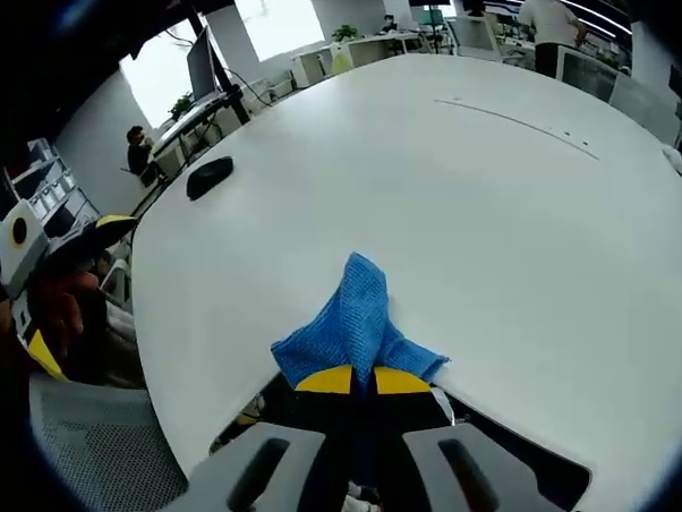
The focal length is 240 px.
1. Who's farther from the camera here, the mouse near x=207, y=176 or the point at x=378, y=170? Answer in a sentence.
The mouse near x=207, y=176 is further away.
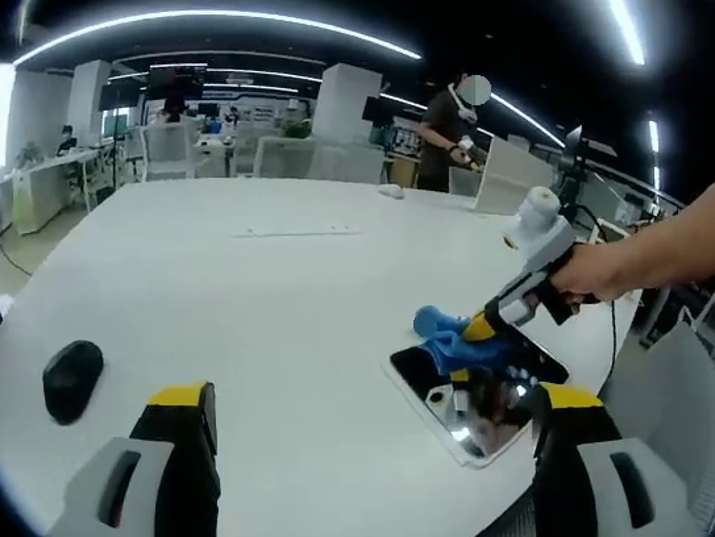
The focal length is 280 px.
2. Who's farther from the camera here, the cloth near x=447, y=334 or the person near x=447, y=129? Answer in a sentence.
The person is further away.
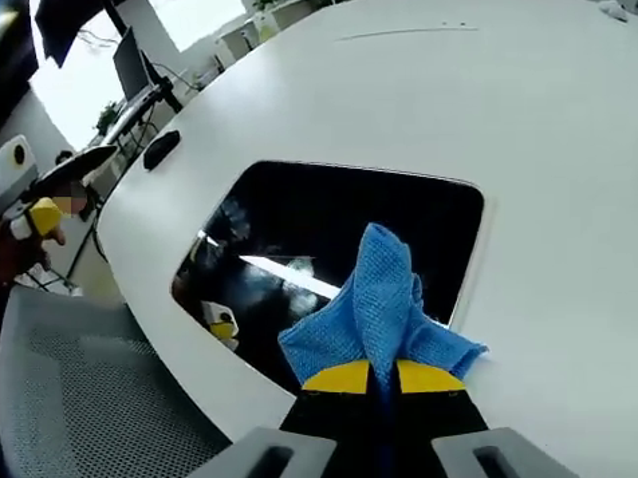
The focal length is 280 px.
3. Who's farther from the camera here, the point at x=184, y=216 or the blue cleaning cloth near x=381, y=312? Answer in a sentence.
The point at x=184, y=216 is further away.
